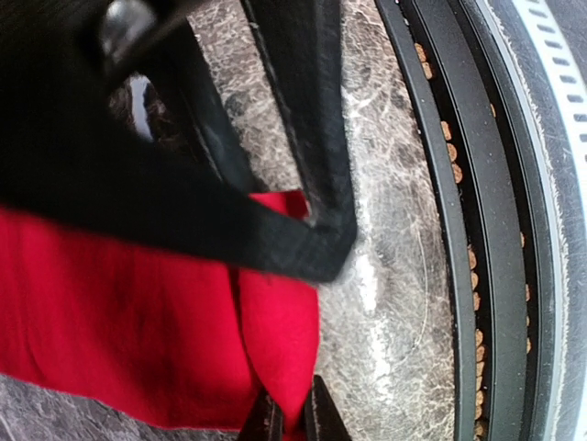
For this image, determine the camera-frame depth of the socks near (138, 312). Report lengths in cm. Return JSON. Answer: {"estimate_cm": 9.2}
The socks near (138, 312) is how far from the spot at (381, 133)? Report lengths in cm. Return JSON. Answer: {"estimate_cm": 10.2}
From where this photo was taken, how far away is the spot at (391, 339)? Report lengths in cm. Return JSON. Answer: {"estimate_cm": 10.0}
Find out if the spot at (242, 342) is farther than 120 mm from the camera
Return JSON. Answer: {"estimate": false}
